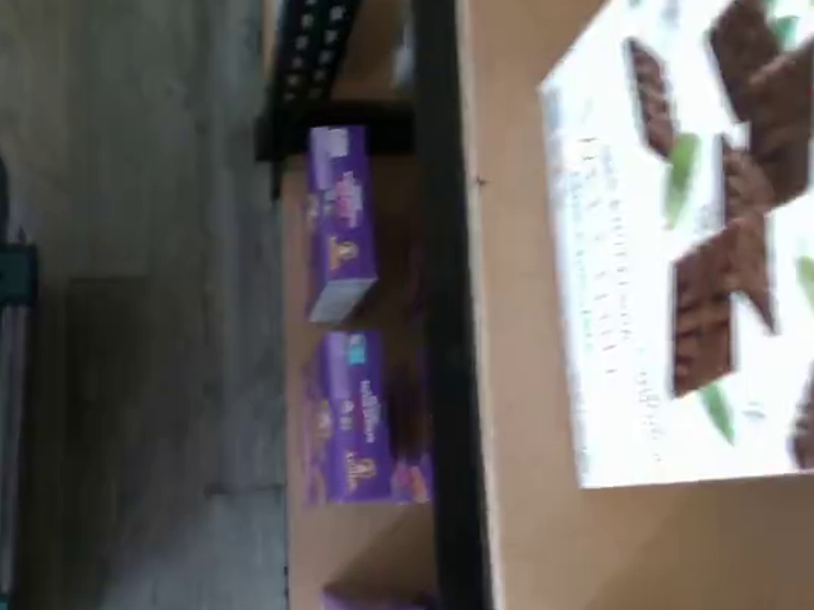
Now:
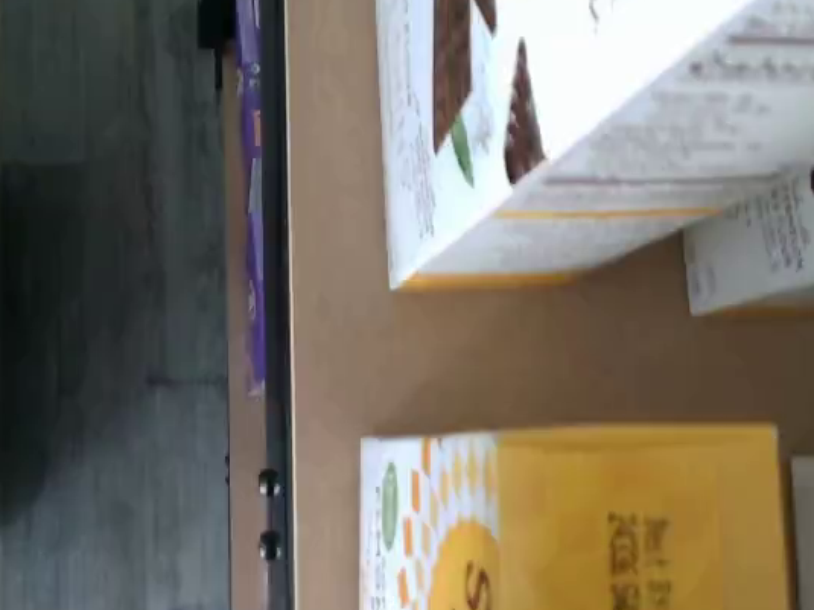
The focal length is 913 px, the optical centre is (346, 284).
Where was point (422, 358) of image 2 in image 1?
[614, 553]
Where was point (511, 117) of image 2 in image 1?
[802, 415]
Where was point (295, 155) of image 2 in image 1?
[491, 362]
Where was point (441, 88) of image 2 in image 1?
[687, 348]
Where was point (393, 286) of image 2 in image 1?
[585, 486]
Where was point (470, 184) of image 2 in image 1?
[729, 442]
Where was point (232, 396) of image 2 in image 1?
[292, 507]
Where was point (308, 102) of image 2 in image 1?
[499, 312]
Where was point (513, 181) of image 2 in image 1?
[803, 466]
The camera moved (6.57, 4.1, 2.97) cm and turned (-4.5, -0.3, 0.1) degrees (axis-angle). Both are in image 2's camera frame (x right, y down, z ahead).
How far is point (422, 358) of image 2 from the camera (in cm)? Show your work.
In image 1: (614, 553)
Lens distortion: small
Without the rotation = (614, 553) rotated by (4.5, 0.3, -0.1) degrees = (614, 477)
Disparity in x = 614 − 422 = 192 px
Pixels from centre = 614 − 346 = 268 px
Depth = (focal length × move right − pixels from centre × move ahead) ÷ disparity = (913 × 6.57 − 268 × 2.97) ÷ 192 = (5998.41 − 795.96) ÷ 192 = 5202.45 ÷ 192 = 27.1 cm
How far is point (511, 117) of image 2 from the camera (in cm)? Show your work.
In image 1: (802, 415)
Lens distortion: small
Without the rotation = (802, 415) rotated by (4.5, 0.3, -0.1) degrees = (804, 342)
Disparity in x = 804 − 511 = 293 px
Pixels from centre = 804 − 346 = 458 px
Depth = (focal length × move right − pixels from centre × move ahead) ÷ disparity = (913 × 6.57 − 458 × 2.97) ÷ 293 = (5998.41 − 1360.26) ÷ 293 = 4638.15 ÷ 293 = 15.8 cm
